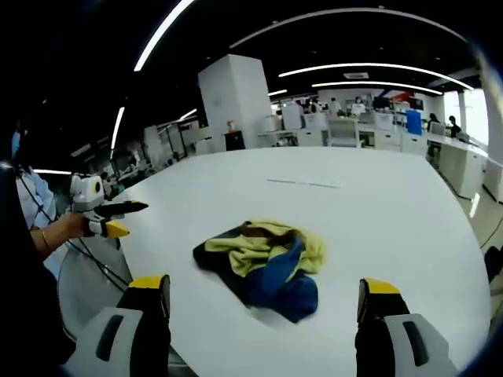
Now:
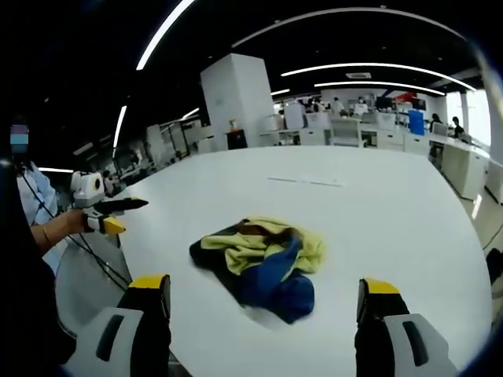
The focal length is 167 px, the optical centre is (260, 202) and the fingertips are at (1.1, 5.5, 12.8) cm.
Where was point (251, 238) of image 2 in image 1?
[254, 240]
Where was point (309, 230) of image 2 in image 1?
[310, 231]
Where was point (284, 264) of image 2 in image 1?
[288, 265]
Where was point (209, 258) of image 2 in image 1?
[212, 260]
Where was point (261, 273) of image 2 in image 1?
[265, 275]
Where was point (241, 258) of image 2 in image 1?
[245, 259]
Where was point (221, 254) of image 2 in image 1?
[225, 256]
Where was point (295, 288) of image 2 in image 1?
[300, 289]
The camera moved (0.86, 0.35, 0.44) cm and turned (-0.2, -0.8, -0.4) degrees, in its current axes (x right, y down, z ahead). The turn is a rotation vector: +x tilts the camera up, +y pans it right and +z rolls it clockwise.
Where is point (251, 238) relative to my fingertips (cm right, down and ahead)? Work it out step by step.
Same point in image 1: (254, 240)
Lens distortion: small
With the camera's turn undone = (254, 240) rotated by (0.2, 0.8, 0.4) degrees = (256, 239)
Disparity in x = 256 - 251 = 5 px, too small to triangulate
Depth by eye ≈ 26.9 cm
Right of the camera ≈ -1.6 cm
Down from the camera ≈ 5.9 cm
Offset = (right, down, depth) - fingertips = (-1.6, 5.9, 26.9) - (1.1, 5.5, 12.8) = (-2.7, 0.4, 14.1) cm
Is that point where the fingertips would close? no
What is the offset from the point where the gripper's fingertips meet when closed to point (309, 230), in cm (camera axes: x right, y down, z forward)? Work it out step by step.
Same point in image 1: (310, 231)
Lens distortion: small
With the camera's turn undone = (310, 231) rotated by (0.2, 0.8, 0.4) degrees = (312, 231)
Disparity in x = 312 - 309 = 3 px, too small to triangulate
Depth by eye ≈ 33.3 cm
Right of the camera ≈ 10.0 cm
Down from the camera ≈ 5.8 cm
Offset = (right, down, depth) - fingertips = (10.0, 5.8, 33.3) - (1.1, 5.5, 12.8) = (8.9, 0.3, 20.5) cm
Is that point where the fingertips would close? no
